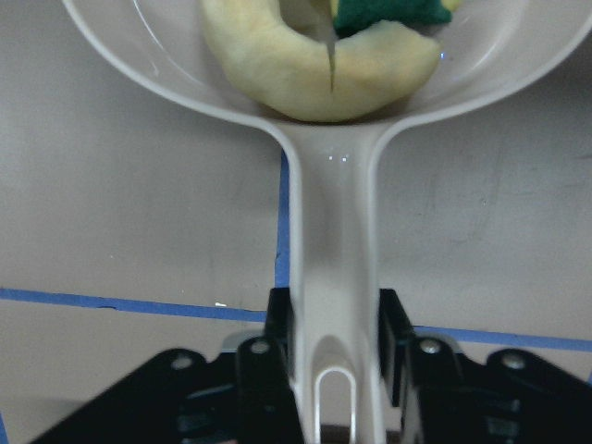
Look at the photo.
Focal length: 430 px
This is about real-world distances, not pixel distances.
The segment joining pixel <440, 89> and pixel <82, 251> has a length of 247 millimetres.
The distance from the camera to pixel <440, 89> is 201 millimetres.
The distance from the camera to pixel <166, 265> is 292 millimetres.
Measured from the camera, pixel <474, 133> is 259 millimetres away.
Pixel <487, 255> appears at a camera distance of 281 millimetres.
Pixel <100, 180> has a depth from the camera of 277 millimetres.
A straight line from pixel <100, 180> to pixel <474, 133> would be 237 millimetres long.
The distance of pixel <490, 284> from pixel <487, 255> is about 21 millimetres.
